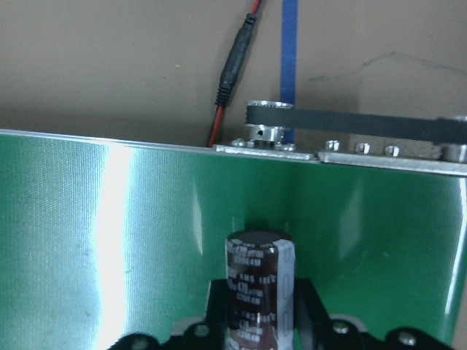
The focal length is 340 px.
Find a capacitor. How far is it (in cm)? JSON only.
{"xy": [260, 255], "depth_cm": 13.4}
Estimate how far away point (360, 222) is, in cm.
16.3
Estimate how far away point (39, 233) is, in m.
0.179
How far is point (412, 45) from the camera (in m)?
0.214
